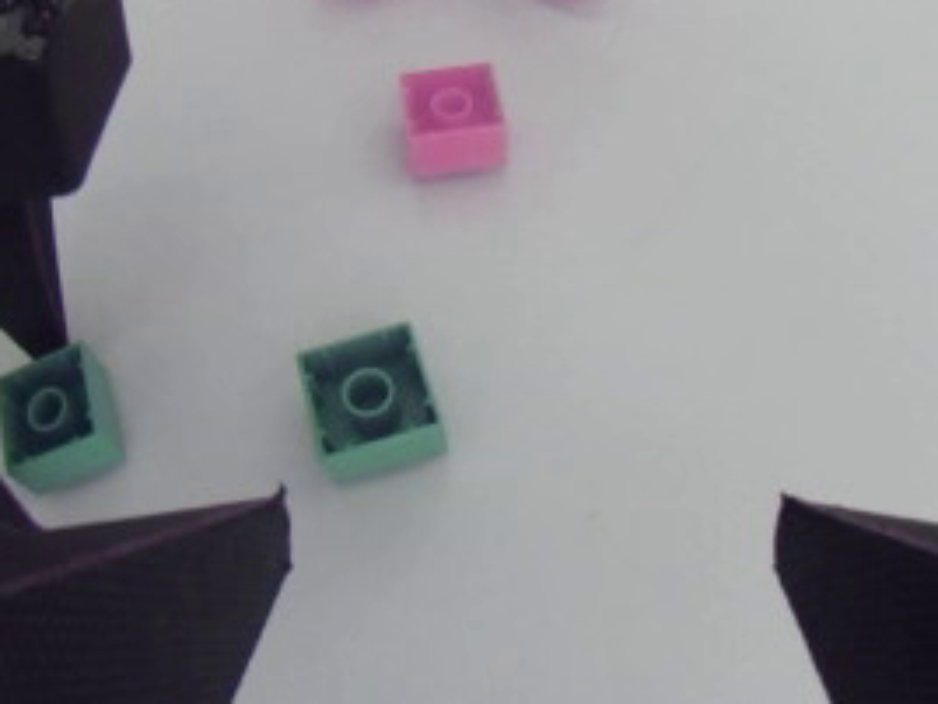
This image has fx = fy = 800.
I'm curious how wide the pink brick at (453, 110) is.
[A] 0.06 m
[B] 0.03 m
B
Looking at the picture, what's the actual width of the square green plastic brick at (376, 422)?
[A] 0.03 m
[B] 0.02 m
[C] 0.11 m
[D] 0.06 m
A
